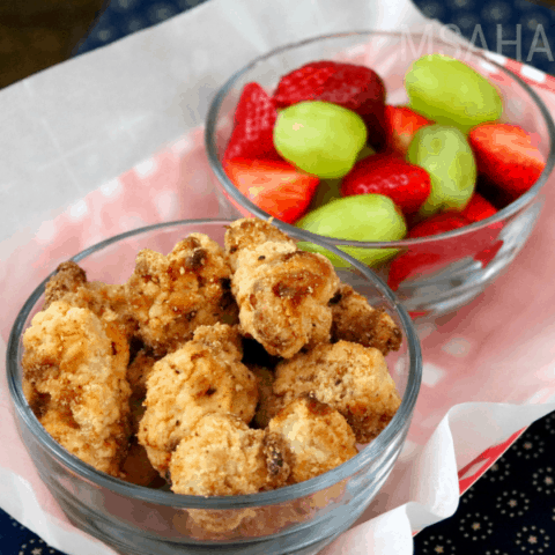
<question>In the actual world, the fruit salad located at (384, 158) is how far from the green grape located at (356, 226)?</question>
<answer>about 3.7 cm</answer>
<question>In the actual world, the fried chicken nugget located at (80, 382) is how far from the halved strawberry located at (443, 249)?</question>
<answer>about 12.1 cm</answer>
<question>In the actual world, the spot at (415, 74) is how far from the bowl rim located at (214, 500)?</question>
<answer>about 18.8 cm</answer>
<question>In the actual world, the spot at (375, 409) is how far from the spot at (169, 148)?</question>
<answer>about 16.5 cm</answer>
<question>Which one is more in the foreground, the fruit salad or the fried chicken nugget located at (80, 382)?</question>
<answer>the fried chicken nugget</answer>
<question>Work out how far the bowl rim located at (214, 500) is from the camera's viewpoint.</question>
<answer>about 23.8 cm</answer>
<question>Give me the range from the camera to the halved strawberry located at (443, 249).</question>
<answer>about 32.4 cm</answer>
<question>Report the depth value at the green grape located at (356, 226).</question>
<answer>about 32.6 cm</answer>
